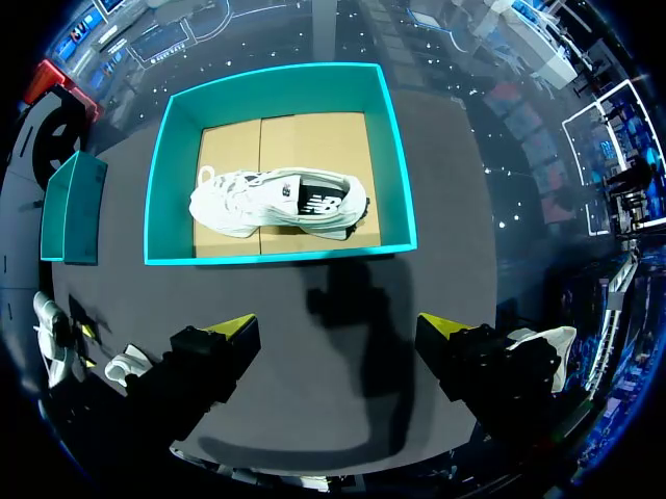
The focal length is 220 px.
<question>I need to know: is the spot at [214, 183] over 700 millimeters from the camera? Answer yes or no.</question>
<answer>no</answer>
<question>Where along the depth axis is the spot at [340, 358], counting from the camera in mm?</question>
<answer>roughly 363 millimeters</answer>
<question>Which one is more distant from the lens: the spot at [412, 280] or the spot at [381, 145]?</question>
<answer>the spot at [412, 280]</answer>
